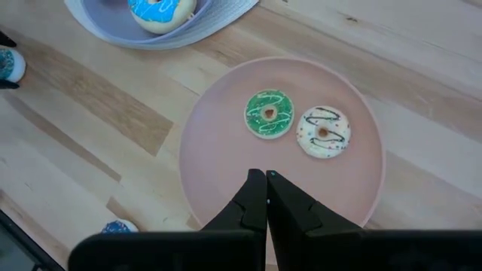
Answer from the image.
In a vertically flipped version of this photo, is the white donut seen at column 324, row 131 on the left or right?
Answer:
right
With sorted(objs, key=lambda o: -o.x), would the white donut seen at column 324, row 131 appear after or before a detection at the image's centre column?
Answer:
before
